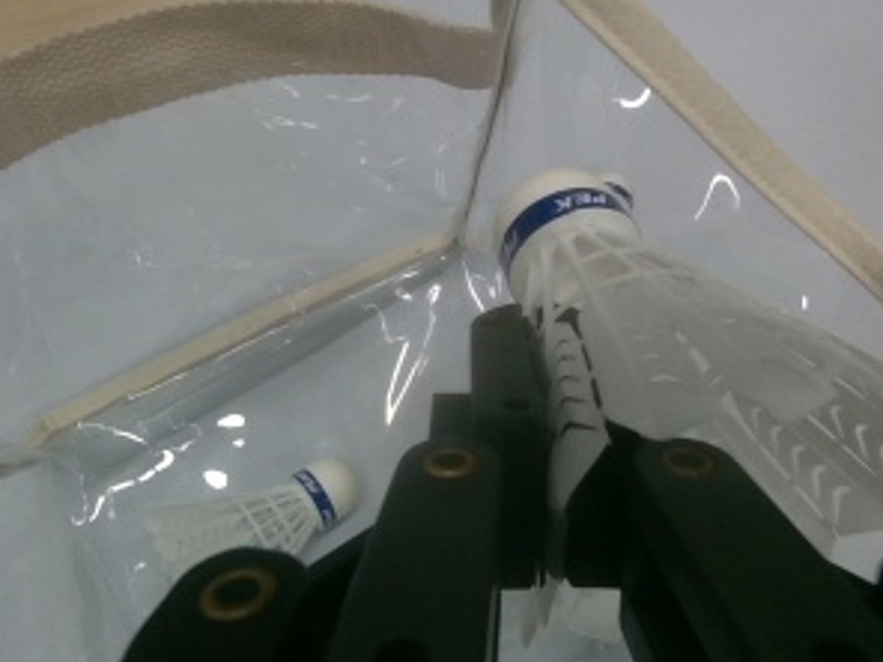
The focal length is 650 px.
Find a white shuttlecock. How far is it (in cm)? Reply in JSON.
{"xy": [272, 520], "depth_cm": 26.3}
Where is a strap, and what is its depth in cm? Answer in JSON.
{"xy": [756, 165], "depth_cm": 15.9}
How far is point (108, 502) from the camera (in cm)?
27.5
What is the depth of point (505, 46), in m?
0.167
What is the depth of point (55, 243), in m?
0.296
